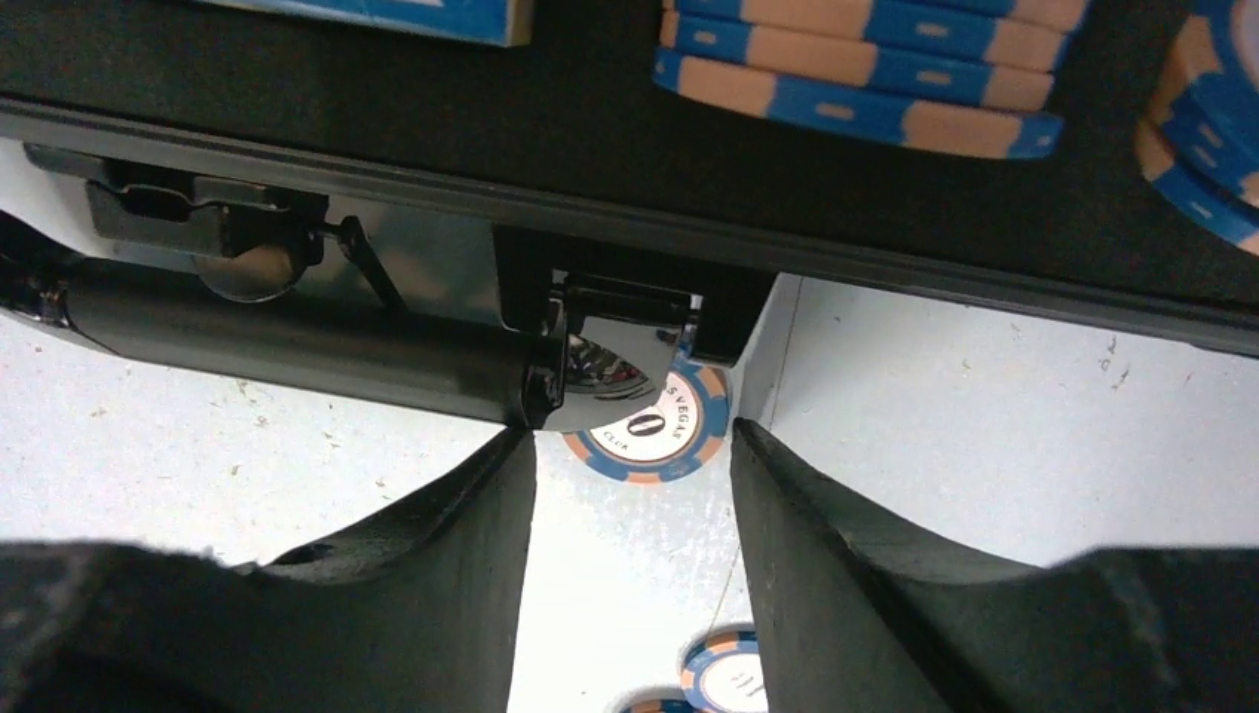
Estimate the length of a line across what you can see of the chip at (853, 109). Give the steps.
Physical size: about 3.5 cm
Endpoints: (655, 75), (1055, 144)
Apparent size = sqrt((1055 - 655)^2 + (144 - 75)^2) = 406 px
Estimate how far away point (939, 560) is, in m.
0.07
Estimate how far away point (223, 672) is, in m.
0.04
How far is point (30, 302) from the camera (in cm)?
11.8
